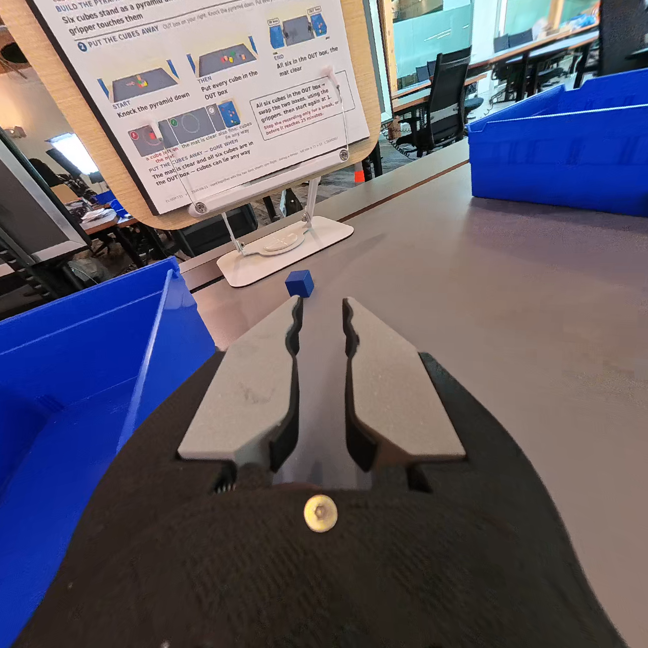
Input: Is the blue cube near (299, 283) less than 70 cm away from where the picture was taken?
Output: yes
Input: Work out whether the white stand near (280, 245) or pixel (254, 22) is the more distant one.
Output: the white stand near (280, 245)
Input: Tell me whether pixel (447, 410) is closer to the camera than the blue box near (87, 368).
Output: yes
Input: How far does the camera sit from pixel (148, 257)?
Output: around 267 cm
Input: Of pixel (315, 312) and pixel (585, 532), which is a longer way from the camera?
Output: pixel (315, 312)
Input: Give me the range from the camera to pixel (23, 322).
Output: around 24 cm
Input: What's the camera depth reading for pixel (646, 198)?
Output: around 28 cm
Input: How far is the blue cube near (299, 283) from the white stand near (280, 245)?
Output: around 17 cm
